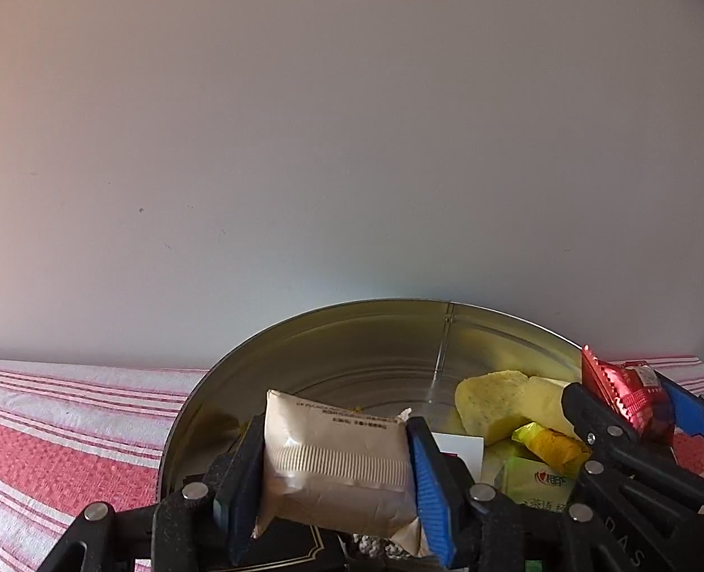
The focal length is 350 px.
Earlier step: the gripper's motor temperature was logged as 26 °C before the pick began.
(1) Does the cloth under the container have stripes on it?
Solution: Yes, the cloth has stripes.
(2) Depth-wise, the tan packet near 338,469 or the round metal tin near 333,343: which comes first?
Solution: That's the tan packet.
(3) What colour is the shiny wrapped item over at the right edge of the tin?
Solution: The shiny wrapped item is red.
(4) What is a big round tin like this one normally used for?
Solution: Storing biscuits or other snacks
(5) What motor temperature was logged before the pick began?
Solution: The logged motor temperature was 26 °C.
